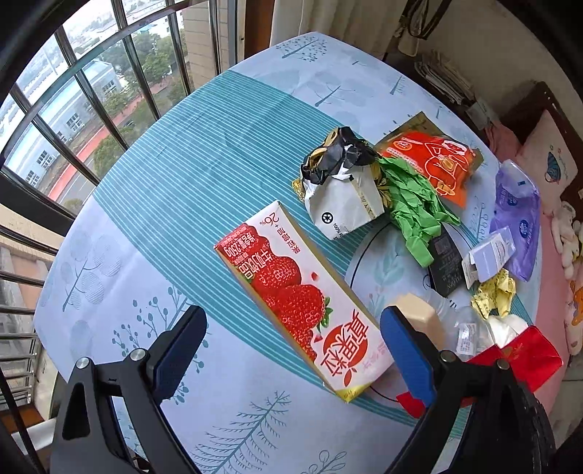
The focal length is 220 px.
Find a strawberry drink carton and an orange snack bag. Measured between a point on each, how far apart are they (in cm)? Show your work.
Strawberry drink carton: at (290, 280), depth: about 13.0 cm
Orange snack bag: at (442, 160), depth: about 18.9 cm
Offset across the image: about 19.9 cm
Depth offset = 18.9 - 13.0 = 5.9 cm
Distance = sqrt(offset across the image^2 + depth offset^2) = sqrt(19.9^2 + 5.9^2) = 20.8 cm
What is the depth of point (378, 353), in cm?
12.6
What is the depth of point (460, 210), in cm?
21.5
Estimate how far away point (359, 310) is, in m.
0.131
